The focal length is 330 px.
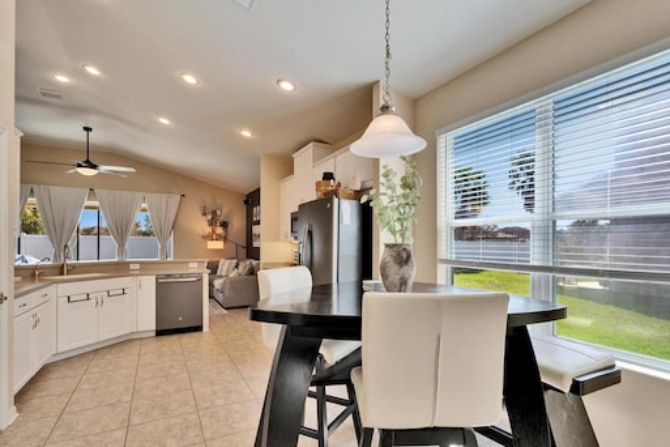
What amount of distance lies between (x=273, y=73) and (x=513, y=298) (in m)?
2.79

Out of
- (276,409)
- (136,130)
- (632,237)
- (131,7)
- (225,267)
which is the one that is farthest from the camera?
(225,267)

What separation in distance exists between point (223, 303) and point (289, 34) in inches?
196

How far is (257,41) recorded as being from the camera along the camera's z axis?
2.76 meters

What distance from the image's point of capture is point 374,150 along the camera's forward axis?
6.21ft

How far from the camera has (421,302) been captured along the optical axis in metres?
0.91

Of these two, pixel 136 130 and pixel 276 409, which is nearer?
pixel 276 409

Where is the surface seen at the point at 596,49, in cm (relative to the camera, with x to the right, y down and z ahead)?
(148, -98, 187)

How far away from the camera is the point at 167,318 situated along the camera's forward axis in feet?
14.5

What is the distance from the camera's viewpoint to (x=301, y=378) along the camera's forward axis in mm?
1253

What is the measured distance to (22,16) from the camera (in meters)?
3.10

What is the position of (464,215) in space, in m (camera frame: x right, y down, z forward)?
(1.08, -0.06, 2.71)

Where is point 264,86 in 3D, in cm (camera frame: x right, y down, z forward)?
(-69, -135, 346)

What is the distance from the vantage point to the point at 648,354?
63.4 inches

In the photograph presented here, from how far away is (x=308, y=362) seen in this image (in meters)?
1.27

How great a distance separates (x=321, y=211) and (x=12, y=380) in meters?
2.64

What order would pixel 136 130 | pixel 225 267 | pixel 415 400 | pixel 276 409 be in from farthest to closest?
pixel 225 267
pixel 136 130
pixel 276 409
pixel 415 400

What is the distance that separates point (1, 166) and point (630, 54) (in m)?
3.71

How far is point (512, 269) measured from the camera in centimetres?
227

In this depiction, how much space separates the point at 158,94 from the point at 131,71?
43 centimetres

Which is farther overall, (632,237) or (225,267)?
(225,267)

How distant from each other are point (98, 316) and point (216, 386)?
1986mm

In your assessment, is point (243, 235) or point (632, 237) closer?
point (632, 237)
